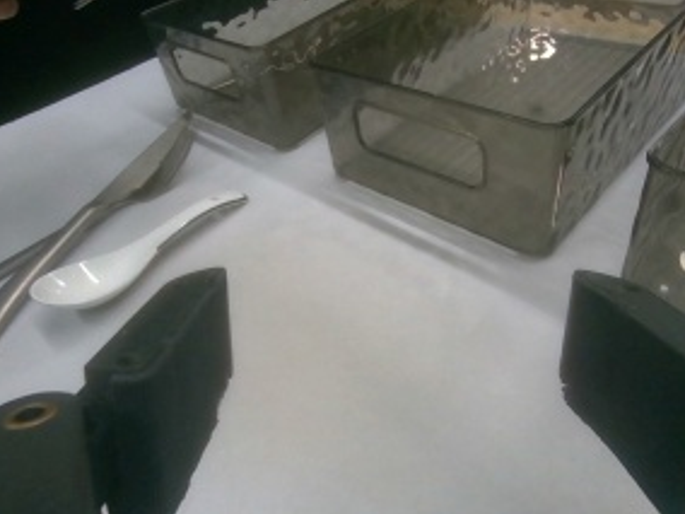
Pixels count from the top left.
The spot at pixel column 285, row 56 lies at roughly 34.0 cm from the camera.
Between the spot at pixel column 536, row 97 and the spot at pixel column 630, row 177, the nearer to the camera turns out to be the spot at pixel column 630, row 177.
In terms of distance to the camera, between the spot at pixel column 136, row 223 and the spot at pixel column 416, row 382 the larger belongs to the spot at pixel column 136, row 223.
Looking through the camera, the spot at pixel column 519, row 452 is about 19.3 cm away.
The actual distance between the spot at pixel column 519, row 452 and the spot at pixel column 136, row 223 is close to 26.7 cm.
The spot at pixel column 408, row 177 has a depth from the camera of 29.2 cm.
